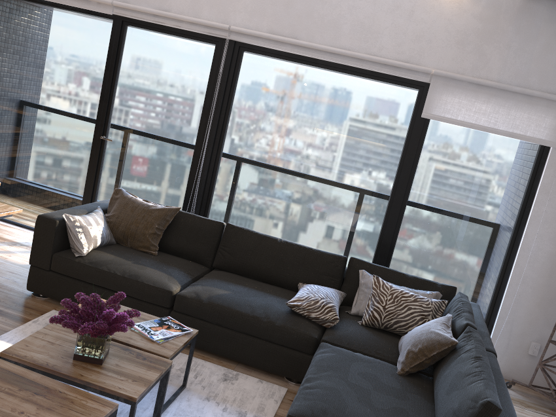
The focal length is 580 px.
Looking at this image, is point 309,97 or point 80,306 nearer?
point 80,306

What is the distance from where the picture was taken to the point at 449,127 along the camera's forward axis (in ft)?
14.6

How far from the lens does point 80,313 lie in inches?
102

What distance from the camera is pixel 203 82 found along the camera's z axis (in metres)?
4.84

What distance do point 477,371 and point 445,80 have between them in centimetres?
236

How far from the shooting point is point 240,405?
321 centimetres

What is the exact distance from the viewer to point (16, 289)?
404cm

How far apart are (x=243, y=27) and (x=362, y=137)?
1286mm

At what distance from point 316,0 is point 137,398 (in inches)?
129

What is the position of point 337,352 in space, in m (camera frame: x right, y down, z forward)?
(0.34, 0.82, 3.31)

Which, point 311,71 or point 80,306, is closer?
point 80,306

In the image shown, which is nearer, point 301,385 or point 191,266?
point 301,385

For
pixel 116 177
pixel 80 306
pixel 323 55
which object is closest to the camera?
pixel 80 306

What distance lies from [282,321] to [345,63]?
6.76ft

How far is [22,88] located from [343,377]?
13.0 feet

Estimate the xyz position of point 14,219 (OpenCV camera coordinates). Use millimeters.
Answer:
(-2463, 104, 5419)

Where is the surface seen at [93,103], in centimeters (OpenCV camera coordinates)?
(-161, -92, 508)

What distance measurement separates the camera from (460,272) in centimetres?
455

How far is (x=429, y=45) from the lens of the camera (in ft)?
14.2

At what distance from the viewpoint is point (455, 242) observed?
4.54 m

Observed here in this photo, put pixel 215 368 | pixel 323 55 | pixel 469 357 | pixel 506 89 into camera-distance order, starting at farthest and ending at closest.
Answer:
pixel 323 55 > pixel 506 89 > pixel 215 368 > pixel 469 357

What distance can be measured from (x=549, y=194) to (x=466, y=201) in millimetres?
587

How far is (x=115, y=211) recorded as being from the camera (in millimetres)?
4352
